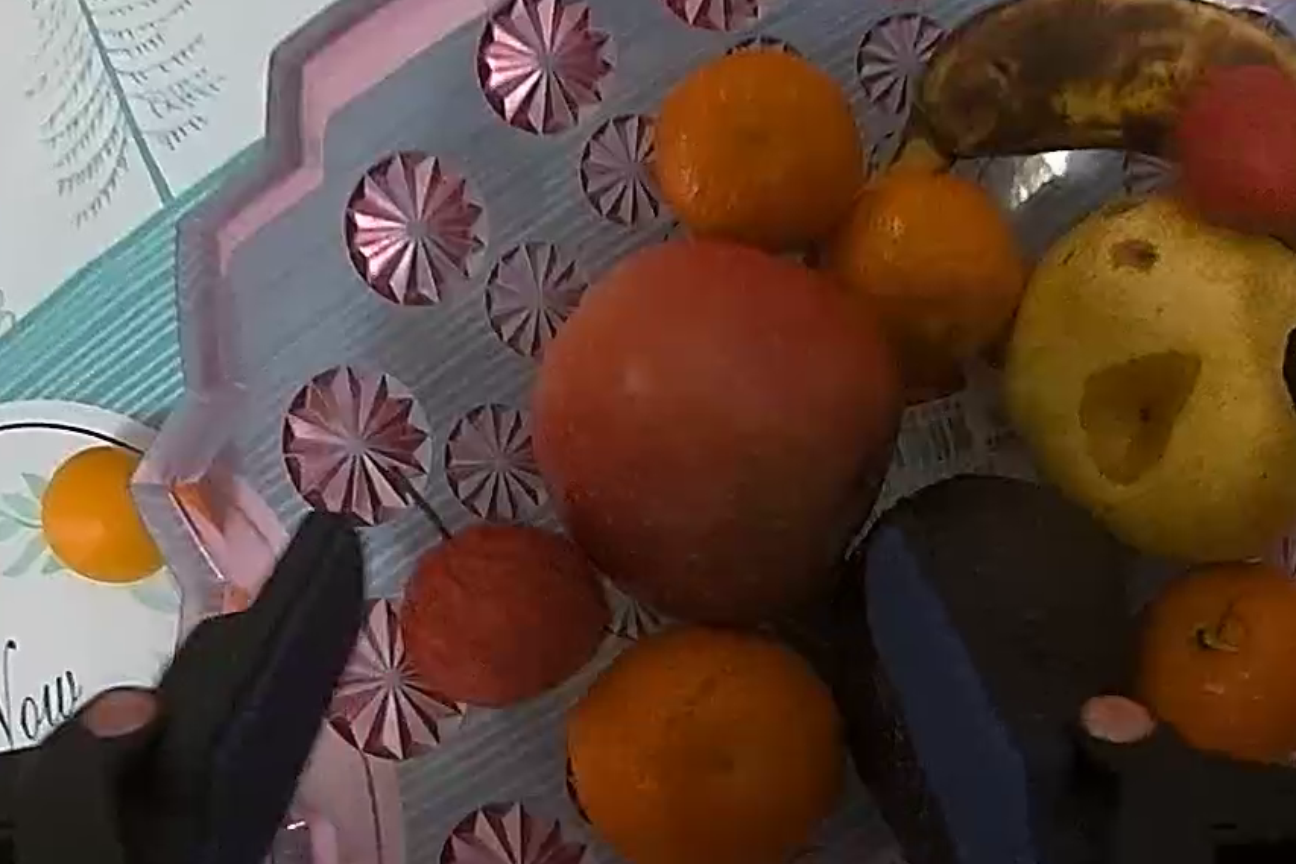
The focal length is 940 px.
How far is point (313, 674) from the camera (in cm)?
9.2
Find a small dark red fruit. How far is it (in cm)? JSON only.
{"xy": [500, 617], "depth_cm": 13.7}
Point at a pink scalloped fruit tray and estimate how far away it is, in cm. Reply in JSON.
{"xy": [371, 55], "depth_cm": 16.3}
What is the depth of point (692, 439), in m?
0.139
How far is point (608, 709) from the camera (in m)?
0.137
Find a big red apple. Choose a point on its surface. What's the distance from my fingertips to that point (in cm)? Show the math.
Where the fingertips would meet: at (604, 536), depth ≈ 13.1 cm
Big red apple: at (713, 427), depth ≈ 13.9 cm
Ahead = object depth − fingertip depth = 13.9 − 13.1 = 0.8 cm
Right of the fingertips ≈ 1.6 cm
Down from the fingertips ≈ -1.5 cm
Straight-line distance = √(ahead² + right² + down²) = √(0.8² + 1.6² + (-1.5)²) = 2.3 cm
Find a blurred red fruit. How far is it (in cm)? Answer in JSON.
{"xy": [1260, 146], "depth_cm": 13.0}
